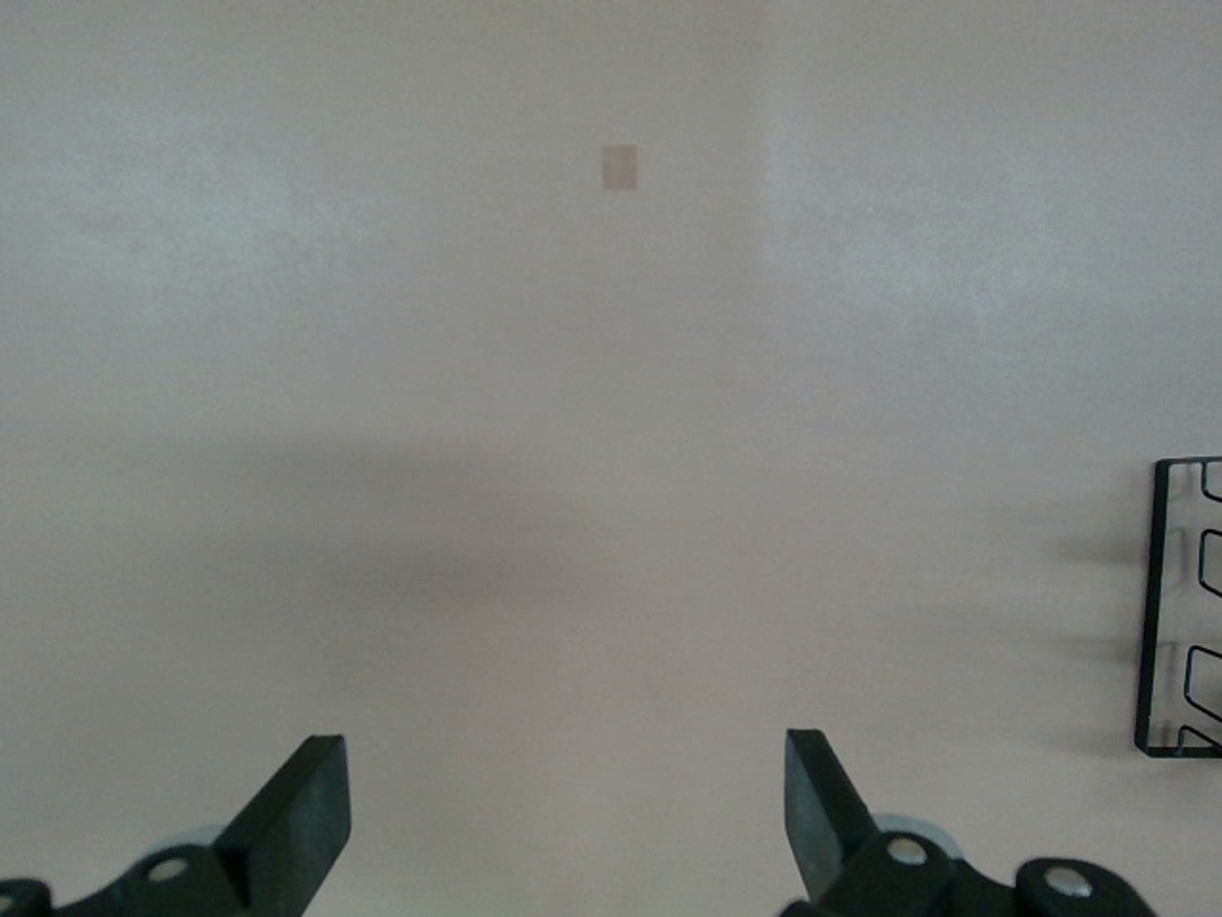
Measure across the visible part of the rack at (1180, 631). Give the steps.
Actual size: about 22.7 cm
Edges: (1178, 459), (1178, 757)
Size in pixels = 757 - 459 = 298 px
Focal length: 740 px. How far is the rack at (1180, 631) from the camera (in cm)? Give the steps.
Depth = focal length * actual size / size in pixels = 740 * 22.7 / 298 = 56.4 cm
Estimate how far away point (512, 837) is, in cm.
60.2
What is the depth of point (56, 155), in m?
0.54
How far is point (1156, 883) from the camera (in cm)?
57.6
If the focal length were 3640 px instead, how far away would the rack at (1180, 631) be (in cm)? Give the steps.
Depth = focal length * actual size / size in pixels = 3640 * 22.7 / 298 = 277.3 cm
